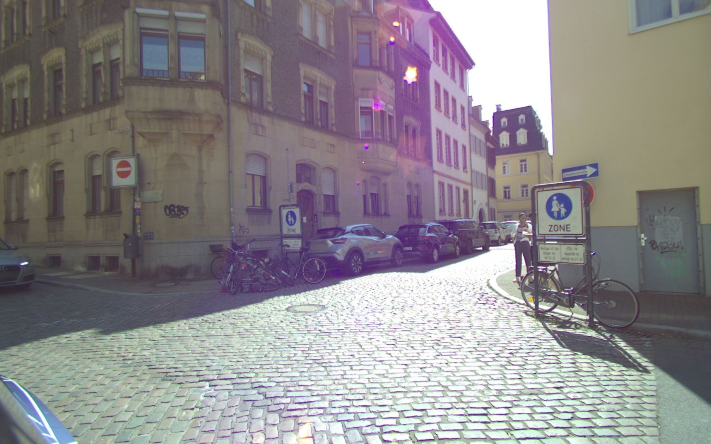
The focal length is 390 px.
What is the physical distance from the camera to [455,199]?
2947 cm

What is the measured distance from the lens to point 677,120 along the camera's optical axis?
7.49 m

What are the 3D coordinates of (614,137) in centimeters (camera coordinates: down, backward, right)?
(-168, -806, 530)

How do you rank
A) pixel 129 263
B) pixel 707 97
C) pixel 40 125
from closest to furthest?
pixel 707 97, pixel 129 263, pixel 40 125

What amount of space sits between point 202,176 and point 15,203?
9230 mm

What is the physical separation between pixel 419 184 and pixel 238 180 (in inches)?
541

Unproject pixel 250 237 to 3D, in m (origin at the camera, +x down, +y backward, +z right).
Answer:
(0.49, -12.78, -3.49)

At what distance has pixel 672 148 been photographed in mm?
7544

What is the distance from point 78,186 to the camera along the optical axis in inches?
501

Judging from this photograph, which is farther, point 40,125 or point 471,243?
point 471,243

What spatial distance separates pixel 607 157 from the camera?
26.6 ft

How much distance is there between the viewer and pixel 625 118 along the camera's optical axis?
7980mm

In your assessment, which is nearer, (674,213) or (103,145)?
(674,213)

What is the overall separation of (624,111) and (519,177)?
39.5 meters

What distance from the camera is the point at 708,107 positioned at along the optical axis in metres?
7.22

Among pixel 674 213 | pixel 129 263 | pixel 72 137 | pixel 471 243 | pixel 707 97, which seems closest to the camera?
pixel 707 97

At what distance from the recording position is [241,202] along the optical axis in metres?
12.5

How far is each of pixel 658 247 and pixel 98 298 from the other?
1215cm

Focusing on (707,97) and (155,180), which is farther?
(155,180)

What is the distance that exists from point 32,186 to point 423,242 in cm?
1471

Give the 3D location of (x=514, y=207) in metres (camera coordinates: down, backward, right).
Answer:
(-1.59, -45.29, 18.38)

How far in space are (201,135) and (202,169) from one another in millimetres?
974

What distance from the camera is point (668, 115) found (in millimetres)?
7547
